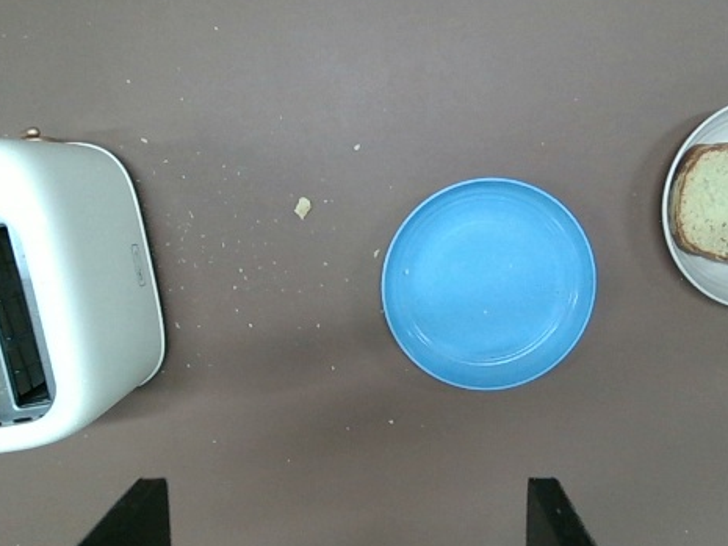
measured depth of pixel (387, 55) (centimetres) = 55.0
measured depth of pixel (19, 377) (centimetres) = 45.6
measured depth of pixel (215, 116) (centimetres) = 56.2
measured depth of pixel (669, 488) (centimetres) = 60.7
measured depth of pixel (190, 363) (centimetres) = 59.8
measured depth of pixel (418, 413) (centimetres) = 60.1
